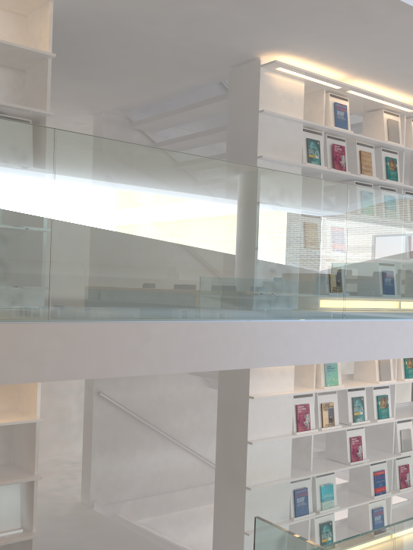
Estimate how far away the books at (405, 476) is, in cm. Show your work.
Edge pixels: (403, 464), (405, 488)
True size ≈ 21.8 cm
Apparent size = √((405 - 403)² + (488 - 464)²) = 24 px
Focal length ≈ 670 px
Depth = focal length · true size / apparent size = 670 · 21.8 / 24 = 608.6 cm
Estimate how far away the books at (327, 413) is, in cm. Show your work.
Edge pixels: (327, 402), (328, 427)
True size ≈ 20.1 cm
Apparent size = √((328 - 327)² + (427 - 402)²) = 25 px
Depth = focal length · true size / apparent size = 670 · 20.1 / 25 = 538.7 cm
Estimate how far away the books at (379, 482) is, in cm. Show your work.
Edge pixels: (379, 470), (380, 495)
True size ≈ 21.5 cm
Apparent size = √((380 - 379)² + (495 - 470)²) = 25 px
Depth = focal length · true size / apparent size = 670 · 21.5 / 25 = 576.2 cm
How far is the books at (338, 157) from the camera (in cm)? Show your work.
Edge pixels: (338, 144), (339, 170)
True size ≈ 21.1 cm
Apparent size = √((339 - 338)² + (170 - 144)²) = 26 px
Depth = focal length · true size / apparent size = 670 · 21.1 / 26 = 543.7 cm
